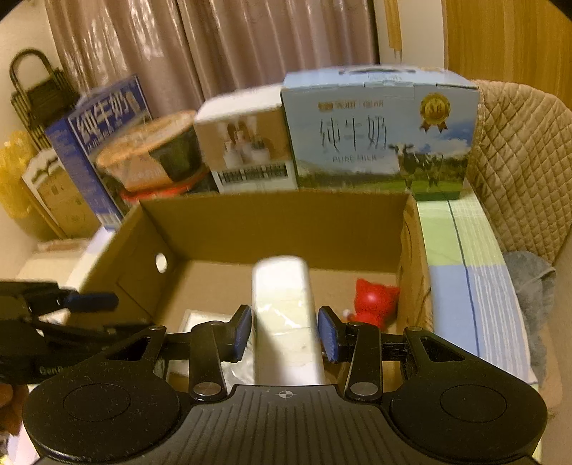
Need depth of the open cardboard box at [279, 222] from the camera. I need it in mm. Digits only.
=> 292
Depth reading at the spot at pixel [511, 260], in mm? Digits only.
=> 477
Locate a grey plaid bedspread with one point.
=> not visible
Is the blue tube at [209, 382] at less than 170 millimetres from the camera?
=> no blue tube visible
